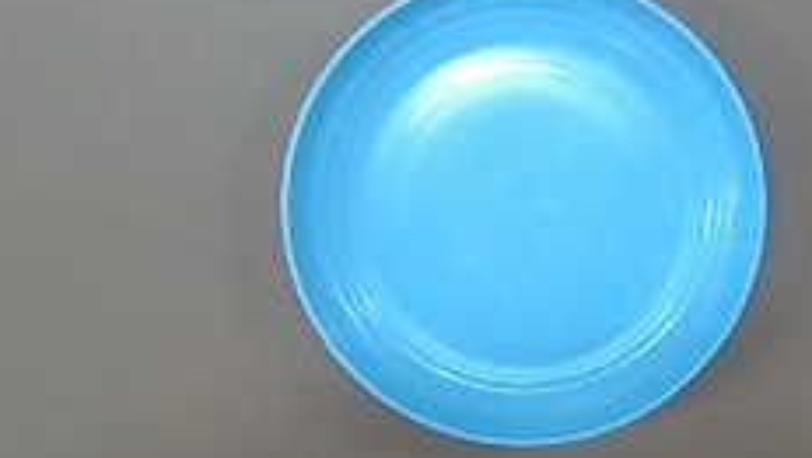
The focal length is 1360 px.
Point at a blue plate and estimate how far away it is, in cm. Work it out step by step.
Location: (519, 173)
Opposite edges: (355, 36), (694, 375)
Span in the image = sqrt((694 - 355)^2 + (375 - 36)^2) = 479 px
Real span ≈ 19.6 cm
Depth = focal length * real span / span in the image = 1360 * 19.6 / 479 = 55.6 cm
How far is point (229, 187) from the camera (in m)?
0.574
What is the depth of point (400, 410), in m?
0.563
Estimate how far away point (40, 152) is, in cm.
57.1
